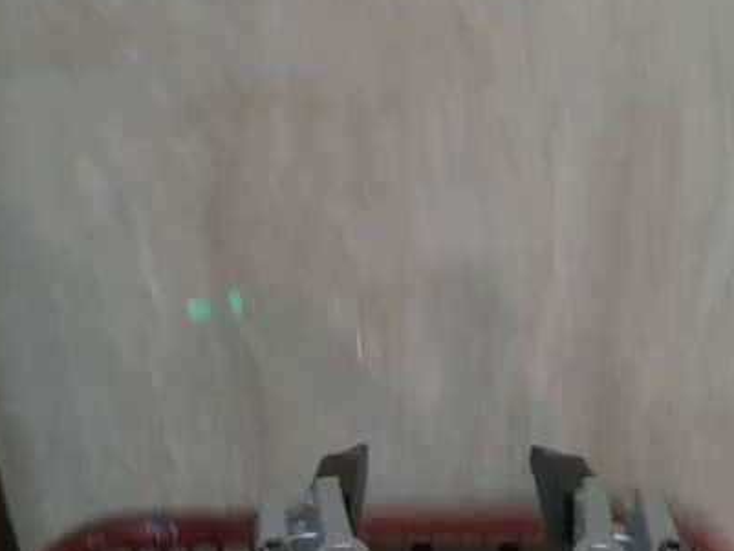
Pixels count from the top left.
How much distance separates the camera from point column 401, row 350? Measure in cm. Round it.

34cm, roughly.

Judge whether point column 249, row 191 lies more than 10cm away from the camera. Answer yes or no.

Yes

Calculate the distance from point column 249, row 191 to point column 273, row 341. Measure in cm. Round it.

Close to 7cm.

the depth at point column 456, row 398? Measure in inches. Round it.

It's 14in away.

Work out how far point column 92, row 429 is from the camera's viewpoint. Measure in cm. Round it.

The camera is 37cm from point column 92, row 429.

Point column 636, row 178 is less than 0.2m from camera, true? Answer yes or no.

No

